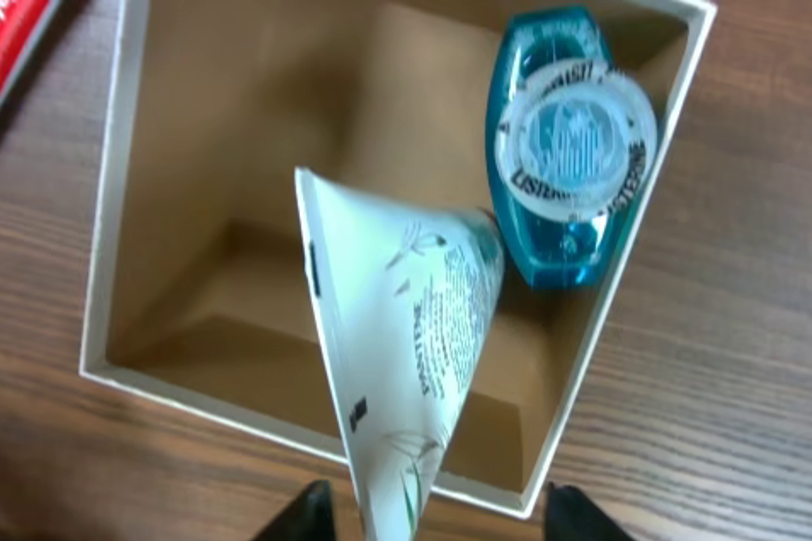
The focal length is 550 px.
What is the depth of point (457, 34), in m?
0.27
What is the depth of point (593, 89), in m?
0.14
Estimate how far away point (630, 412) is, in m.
0.30
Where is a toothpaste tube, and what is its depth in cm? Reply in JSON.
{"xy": [7, 56], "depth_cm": 27.8}
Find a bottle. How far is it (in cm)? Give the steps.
Pixel: (571, 119)
Opposite edges: (486, 148), (654, 148)
Size in pixels = 654 - 486 = 168 px
Real size ≈ 4.5 cm
Distance from the camera = focal length × real size / size in pixels = 550 × 4.5 / 168 = 14.7 cm
